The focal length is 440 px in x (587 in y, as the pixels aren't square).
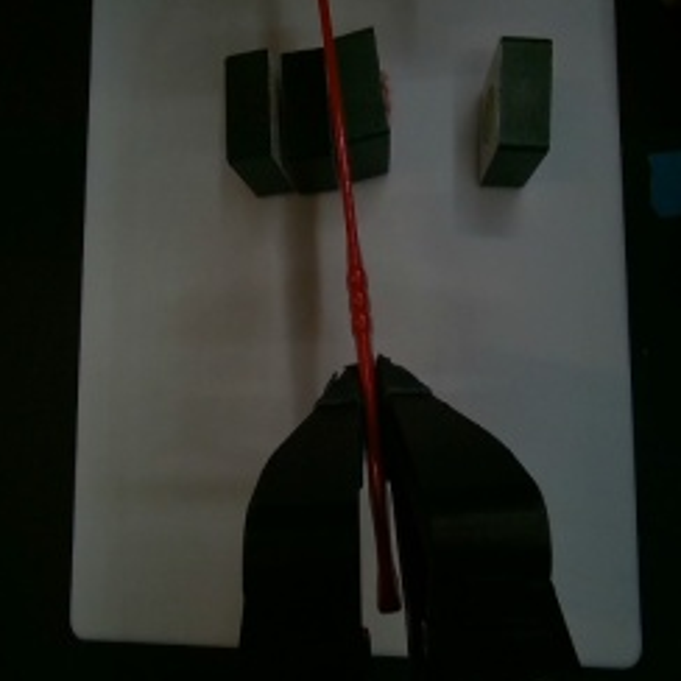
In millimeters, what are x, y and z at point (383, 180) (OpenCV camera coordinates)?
(22, -61, 223)

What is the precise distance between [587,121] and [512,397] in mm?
112

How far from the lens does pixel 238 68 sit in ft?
0.638

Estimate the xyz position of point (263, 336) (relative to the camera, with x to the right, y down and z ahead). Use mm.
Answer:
(-39, -2, 221)

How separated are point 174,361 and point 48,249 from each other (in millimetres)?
87

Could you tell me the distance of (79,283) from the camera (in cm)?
23.4

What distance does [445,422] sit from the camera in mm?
97

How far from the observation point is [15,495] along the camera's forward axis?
0.224 metres

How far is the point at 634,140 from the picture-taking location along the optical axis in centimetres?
21.4

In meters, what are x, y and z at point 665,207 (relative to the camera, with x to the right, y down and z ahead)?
(0.159, -0.049, 0.210)

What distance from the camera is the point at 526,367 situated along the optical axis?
0.208 m

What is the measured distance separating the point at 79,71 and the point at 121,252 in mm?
86

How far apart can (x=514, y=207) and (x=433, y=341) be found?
0.065 metres

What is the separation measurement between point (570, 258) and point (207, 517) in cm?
20.1

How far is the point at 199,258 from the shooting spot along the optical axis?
0.229 meters

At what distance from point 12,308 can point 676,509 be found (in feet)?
1.119

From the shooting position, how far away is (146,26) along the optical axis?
246 millimetres

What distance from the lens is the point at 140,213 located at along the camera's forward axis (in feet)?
0.769
